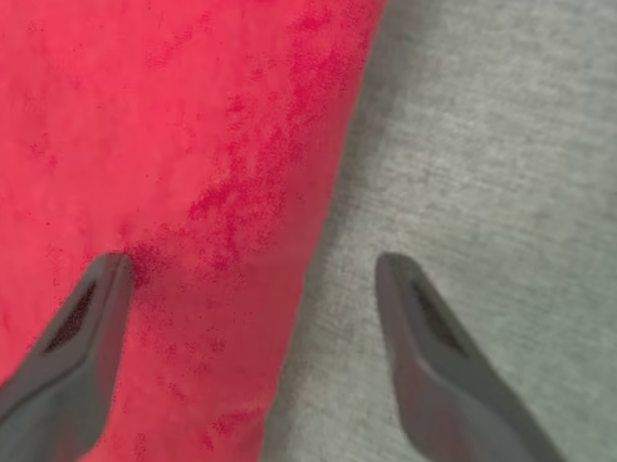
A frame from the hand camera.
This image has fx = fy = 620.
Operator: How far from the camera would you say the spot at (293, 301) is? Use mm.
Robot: Around 128 mm.
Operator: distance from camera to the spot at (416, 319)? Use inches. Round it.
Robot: About 4 in from the camera.
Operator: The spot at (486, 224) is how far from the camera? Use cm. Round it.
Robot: Its depth is about 12 cm.
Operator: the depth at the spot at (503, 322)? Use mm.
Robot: 124 mm.
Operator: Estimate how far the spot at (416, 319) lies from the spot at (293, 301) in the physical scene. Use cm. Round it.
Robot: Roughly 4 cm.
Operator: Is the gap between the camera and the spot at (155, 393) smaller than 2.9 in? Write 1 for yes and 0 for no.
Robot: 0
